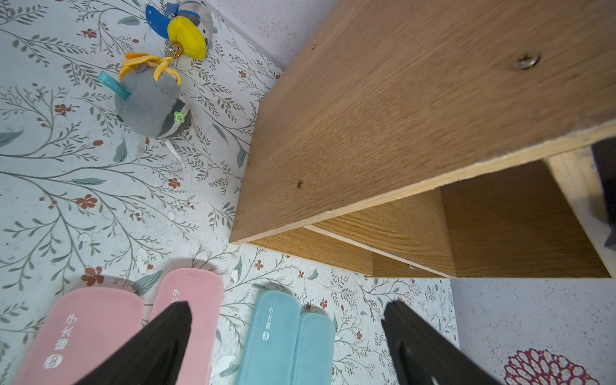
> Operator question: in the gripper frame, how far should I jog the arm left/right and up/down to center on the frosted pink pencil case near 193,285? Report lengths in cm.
To line the gripper up with the frosted pink pencil case near 193,285 in its own frame, it should move 11.8 centimetres to the left and 12.2 centimetres down.
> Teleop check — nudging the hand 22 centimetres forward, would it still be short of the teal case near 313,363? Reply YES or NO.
NO
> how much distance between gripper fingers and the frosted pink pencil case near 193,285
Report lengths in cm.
The fingertips are 20.8 centimetres from the frosted pink pencil case near 193,285.
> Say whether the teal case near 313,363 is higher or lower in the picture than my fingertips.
The teal case near 313,363 is lower in the picture.
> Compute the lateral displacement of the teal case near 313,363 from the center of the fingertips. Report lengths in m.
Roughly 0.031 metres to the right for the teal case near 313,363.
